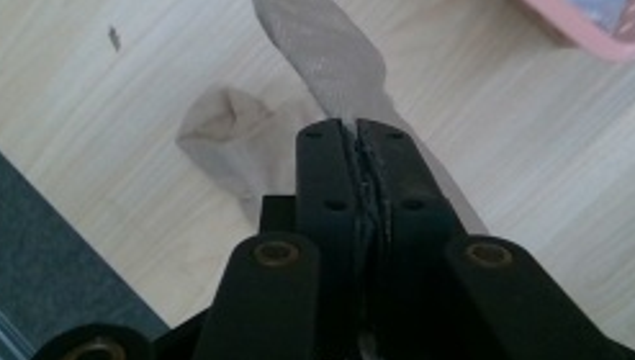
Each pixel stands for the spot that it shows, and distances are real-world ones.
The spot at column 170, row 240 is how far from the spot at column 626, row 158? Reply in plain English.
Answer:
A straight line from the spot at column 626, row 158 to the spot at column 170, row 240 would be 11.0 inches long.
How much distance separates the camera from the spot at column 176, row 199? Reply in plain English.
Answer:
The spot at column 176, row 199 has a depth from the camera of 14.1 inches.
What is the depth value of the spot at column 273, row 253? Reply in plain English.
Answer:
The spot at column 273, row 253 appears at a camera distance of 3.1 inches.
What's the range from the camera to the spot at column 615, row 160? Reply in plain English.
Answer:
Seen from the camera, the spot at column 615, row 160 lies at a depth of 12.7 inches.
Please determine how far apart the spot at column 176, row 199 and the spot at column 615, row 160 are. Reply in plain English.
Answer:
The 3D distance between the spot at column 176, row 199 and the spot at column 615, row 160 comes to 10.4 inches.
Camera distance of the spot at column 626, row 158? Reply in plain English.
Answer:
The depth of the spot at column 626, row 158 is 12.7 inches.
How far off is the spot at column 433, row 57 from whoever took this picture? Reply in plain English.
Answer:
Relative to the camera, the spot at column 433, row 57 sits at a depth of 12.8 inches.
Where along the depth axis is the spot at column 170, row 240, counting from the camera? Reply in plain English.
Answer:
The image puts the spot at column 170, row 240 at a depth of 14.3 inches.
